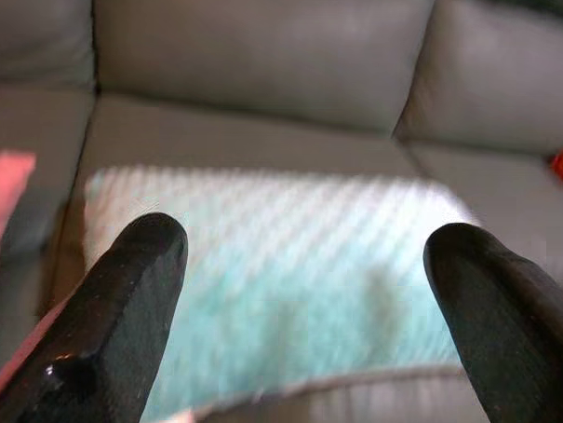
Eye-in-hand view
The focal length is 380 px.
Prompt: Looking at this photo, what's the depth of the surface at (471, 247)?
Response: 8.6cm

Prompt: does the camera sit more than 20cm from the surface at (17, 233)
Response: yes

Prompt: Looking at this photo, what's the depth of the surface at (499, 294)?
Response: 7.2cm

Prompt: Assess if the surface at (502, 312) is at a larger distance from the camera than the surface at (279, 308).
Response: no

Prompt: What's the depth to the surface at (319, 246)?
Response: 34.3cm

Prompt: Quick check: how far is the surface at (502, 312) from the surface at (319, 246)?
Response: 27.3cm

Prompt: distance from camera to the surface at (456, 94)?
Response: 80.2cm

